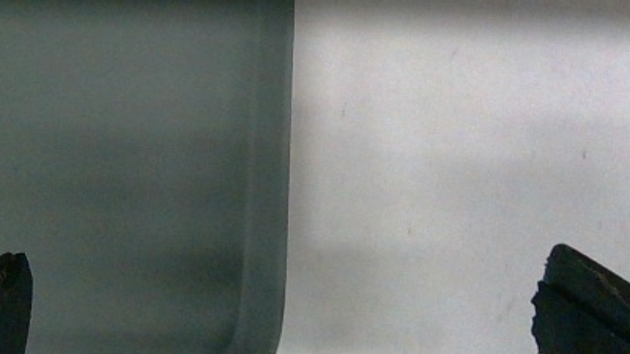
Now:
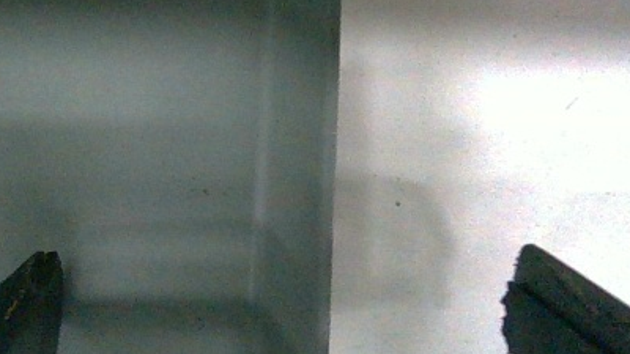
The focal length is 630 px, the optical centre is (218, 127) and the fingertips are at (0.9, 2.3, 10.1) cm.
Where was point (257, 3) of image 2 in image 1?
[250, 1]
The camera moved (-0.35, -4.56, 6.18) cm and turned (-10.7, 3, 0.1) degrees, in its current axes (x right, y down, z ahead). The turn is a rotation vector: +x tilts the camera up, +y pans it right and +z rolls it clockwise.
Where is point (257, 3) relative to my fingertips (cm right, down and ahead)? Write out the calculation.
Match in image 1: (250, 1)
Lens distortion: small
With the camera's turn undone = (250, 1) rotated by (10.7, -3, -0.1) degrees = (217, -127)
Parallax in y = -127 - 3 = -130 px
Pixels from centre = -127 - 127 = -254 px
Depth = (focal length · move down - pixels from centre · move ahead) / parallax = (630 · (-4.56) - (-254) · 6.18) / (-130) = (-2872.8 - (-1569.72)) / (-130) = -1303.08 / (-130) = 10.0 cm
Right of the camera = (x - centre x) · depth / focal length = (257 - 218) · 10.0 / 630 = 0.6 cm
Down from the camera = (y - centre y) · depth / focal length = (3 - 127) · 10.0 / 630 = -2.0 cm
From the fingertips = (right, down, depth) - fingertips = (0.6, -2.0, 10.0) - (0.9, 2.3, 10.1) = (-0.3, -4.3, -0.1) cm
Is that point where the fingertips would close? no
